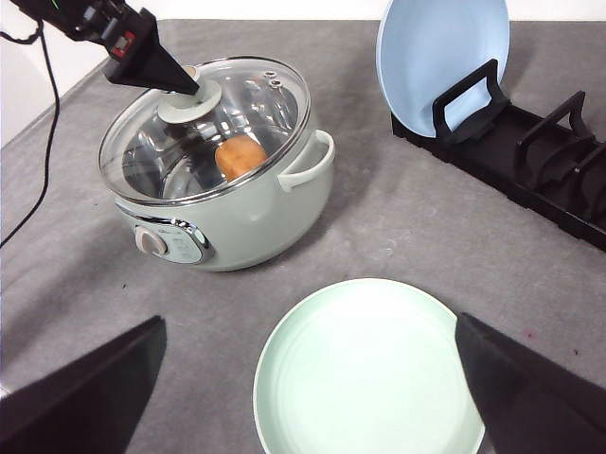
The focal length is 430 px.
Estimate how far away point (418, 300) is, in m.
0.41
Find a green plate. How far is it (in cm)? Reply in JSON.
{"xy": [368, 374], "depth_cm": 38.7}
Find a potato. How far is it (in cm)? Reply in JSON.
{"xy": [240, 156], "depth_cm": 47.6}
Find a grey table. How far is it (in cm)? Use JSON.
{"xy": [398, 227], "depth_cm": 49.0}
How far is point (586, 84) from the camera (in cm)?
56.3
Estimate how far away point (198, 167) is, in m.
0.56
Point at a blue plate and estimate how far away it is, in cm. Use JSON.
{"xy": [441, 52], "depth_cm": 52.6}
